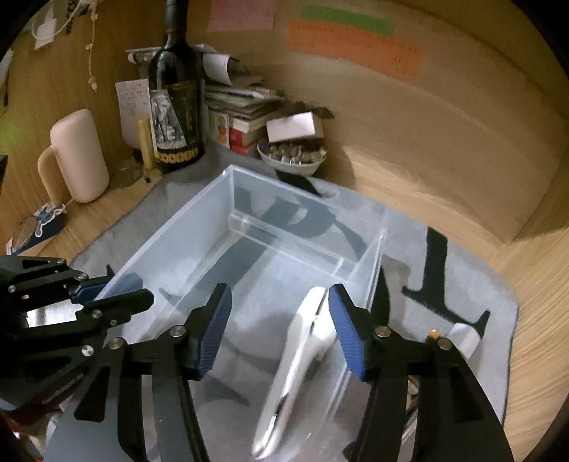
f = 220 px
Tell me by how much pixel (275, 51) is farther from the camera than pixel (201, 226).
a: 0.073 m
b: 0.040 m

a

Tell me by how much pixel (151, 179) is farther from the camera than pixel (93, 219).
a: 0.020 m
b: 0.074 m
c: 0.038 m

b

Estimate depth: pixel (203, 256).
a: 0.152 m
b: 0.226 m

b

depth from camera for pixel (226, 176)
a: 0.399 m
b: 0.106 m
c: 0.206 m

c

From the camera, how far is pixel (434, 88)?
a: 0.308 m
b: 0.204 m

b

Distance between pixel (226, 176) and pixel (151, 179) please
a: 0.450 m
b: 0.656 m
c: 0.309 m
d: 0.212 m

d

